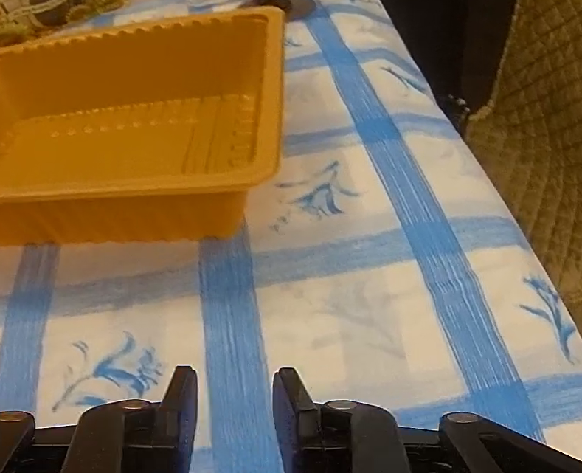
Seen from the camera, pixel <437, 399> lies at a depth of 24.1 cm.
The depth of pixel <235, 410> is 24.4 cm.
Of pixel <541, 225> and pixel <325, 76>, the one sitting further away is pixel <541, 225>.
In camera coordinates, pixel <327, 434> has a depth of 9.4 cm.
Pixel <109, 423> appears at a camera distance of 8.4 cm.
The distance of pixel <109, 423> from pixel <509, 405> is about 20.5 cm.
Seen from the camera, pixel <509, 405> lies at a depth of 23.4 cm.
